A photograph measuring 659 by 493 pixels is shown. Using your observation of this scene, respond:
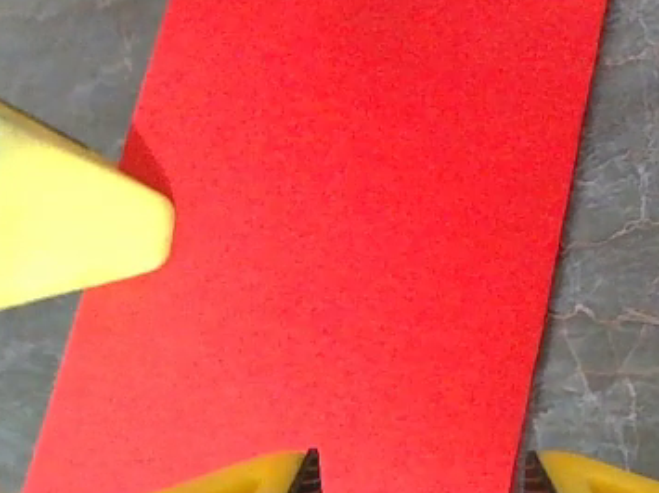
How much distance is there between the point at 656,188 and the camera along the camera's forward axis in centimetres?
14.4

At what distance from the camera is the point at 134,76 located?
0.27 meters

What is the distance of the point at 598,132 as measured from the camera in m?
0.15

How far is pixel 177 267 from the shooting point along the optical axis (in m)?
0.16

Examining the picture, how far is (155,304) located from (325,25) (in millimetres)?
70

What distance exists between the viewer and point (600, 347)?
144 mm

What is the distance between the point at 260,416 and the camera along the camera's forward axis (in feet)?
0.50

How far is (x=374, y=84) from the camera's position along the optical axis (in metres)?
0.15

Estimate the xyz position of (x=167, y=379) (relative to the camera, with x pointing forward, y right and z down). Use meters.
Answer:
(0.154, -0.032, 0.027)

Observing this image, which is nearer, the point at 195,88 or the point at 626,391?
the point at 626,391

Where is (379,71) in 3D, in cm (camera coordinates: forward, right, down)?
(15.6, 1.1, -3.8)

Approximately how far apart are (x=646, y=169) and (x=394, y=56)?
59 millimetres

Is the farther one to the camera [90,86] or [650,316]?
[90,86]

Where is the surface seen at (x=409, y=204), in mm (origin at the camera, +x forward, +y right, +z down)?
(152, 17, -9)

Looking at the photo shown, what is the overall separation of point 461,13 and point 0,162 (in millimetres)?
96

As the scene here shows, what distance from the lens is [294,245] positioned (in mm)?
154

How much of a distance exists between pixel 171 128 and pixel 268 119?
2.1 centimetres

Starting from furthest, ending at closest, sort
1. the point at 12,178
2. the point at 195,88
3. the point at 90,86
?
1. the point at 90,86
2. the point at 195,88
3. the point at 12,178

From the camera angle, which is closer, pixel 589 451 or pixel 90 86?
pixel 589 451

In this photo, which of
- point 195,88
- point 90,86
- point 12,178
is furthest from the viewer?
point 90,86

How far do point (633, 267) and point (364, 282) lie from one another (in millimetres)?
56

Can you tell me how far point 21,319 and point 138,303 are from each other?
13.6cm

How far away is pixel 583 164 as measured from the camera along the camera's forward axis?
0.509 feet
